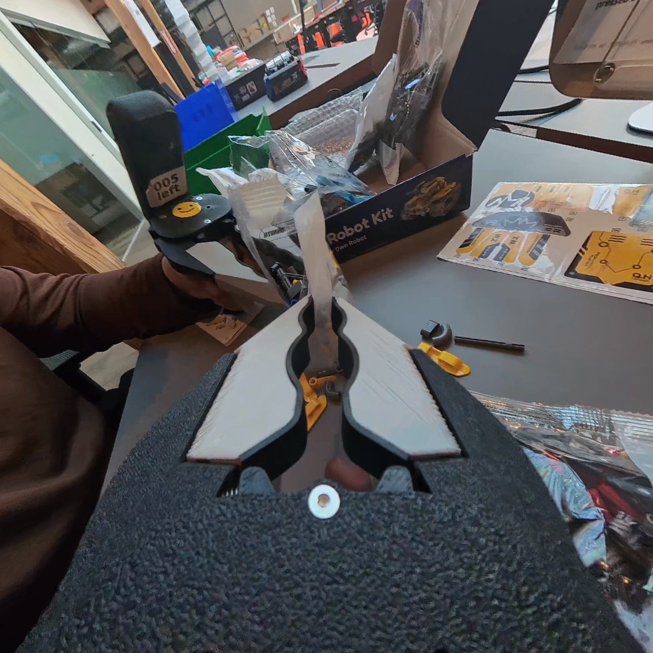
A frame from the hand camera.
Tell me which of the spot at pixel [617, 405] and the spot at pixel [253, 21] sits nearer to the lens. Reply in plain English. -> The spot at pixel [617, 405] is closest.
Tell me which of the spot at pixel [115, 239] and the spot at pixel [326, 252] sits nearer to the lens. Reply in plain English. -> The spot at pixel [326, 252] is closest.
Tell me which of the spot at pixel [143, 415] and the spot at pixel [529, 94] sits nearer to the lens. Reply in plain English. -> The spot at pixel [143, 415] is closest.
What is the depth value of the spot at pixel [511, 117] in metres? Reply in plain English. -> 0.375 metres, roughly.
